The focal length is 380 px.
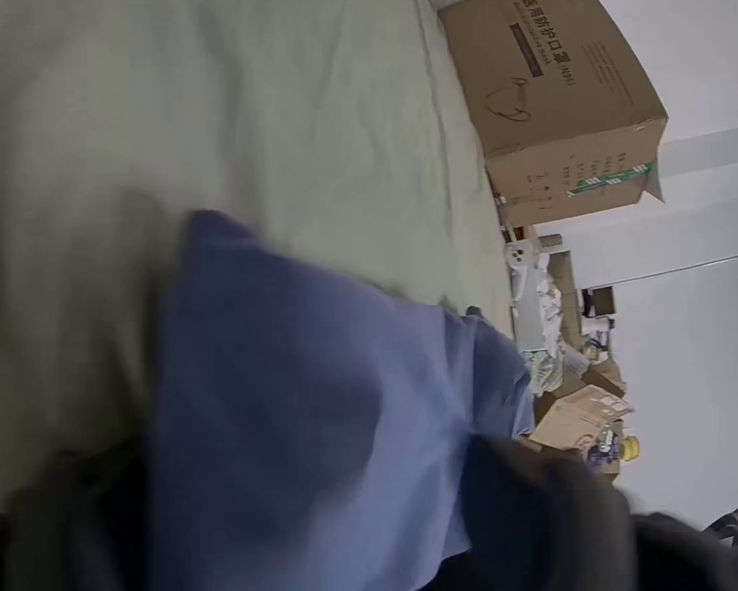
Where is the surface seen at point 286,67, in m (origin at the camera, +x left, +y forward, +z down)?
(0.041, 0.173, -0.122)

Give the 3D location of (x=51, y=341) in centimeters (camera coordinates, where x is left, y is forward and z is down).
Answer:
(7.6, 6.9, 1.2)

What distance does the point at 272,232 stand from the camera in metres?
0.15

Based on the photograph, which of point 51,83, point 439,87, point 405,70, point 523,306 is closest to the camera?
point 51,83

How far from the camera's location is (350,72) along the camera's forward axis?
243 millimetres

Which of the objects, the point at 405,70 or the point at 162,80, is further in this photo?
the point at 405,70

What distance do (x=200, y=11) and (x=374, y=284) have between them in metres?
0.17

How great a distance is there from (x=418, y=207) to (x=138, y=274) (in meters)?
0.26

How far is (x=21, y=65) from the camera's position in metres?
0.06

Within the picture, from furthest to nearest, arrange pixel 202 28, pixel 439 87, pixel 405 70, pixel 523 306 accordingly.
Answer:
1. pixel 523 306
2. pixel 439 87
3. pixel 405 70
4. pixel 202 28

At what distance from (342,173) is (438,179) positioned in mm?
223

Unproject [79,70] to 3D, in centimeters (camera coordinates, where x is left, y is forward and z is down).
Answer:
(8.5, 7.5, -6.8)

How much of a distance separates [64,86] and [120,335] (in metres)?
0.07

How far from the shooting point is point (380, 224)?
241 mm

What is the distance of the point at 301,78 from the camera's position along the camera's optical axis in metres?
0.18

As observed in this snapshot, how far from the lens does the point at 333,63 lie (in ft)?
0.73

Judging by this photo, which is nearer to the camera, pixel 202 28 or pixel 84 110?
pixel 84 110

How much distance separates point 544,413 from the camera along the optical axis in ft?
4.59

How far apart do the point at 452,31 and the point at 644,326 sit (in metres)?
2.82

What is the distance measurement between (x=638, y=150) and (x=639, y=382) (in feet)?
8.56

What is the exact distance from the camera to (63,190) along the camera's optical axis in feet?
0.24

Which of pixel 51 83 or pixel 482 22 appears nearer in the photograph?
pixel 51 83

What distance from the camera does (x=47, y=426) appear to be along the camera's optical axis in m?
0.06
